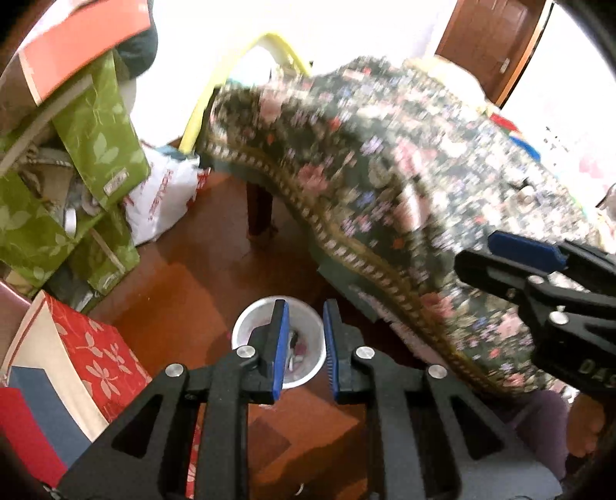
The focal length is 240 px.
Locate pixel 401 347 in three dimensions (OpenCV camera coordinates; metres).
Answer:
(0.281, 0.299, 0.628)

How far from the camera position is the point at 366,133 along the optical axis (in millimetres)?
276

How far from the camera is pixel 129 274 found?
0.59 metres

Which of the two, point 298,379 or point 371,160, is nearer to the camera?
point 371,160

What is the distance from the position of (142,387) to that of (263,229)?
0.56m

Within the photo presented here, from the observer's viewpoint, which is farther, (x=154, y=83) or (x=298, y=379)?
(x=154, y=83)

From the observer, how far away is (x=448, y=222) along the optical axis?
275 mm

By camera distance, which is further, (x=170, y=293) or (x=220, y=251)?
(x=220, y=251)

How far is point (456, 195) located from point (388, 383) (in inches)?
12.82

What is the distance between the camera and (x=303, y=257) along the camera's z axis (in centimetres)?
73.1

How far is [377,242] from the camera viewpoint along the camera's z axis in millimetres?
327

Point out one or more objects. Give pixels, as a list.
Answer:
- white wall (346, 27)

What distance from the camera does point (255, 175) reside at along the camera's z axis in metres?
0.43

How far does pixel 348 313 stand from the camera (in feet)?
2.16

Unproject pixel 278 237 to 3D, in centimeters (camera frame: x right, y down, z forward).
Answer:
(-9.3, -3.5, 75.1)

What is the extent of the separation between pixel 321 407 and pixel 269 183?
0.56m

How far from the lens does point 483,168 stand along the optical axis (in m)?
0.38

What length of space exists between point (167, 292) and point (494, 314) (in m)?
0.77
